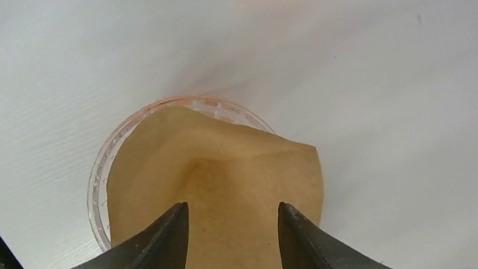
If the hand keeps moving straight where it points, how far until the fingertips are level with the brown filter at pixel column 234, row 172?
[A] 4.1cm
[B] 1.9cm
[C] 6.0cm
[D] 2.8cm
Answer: [A]
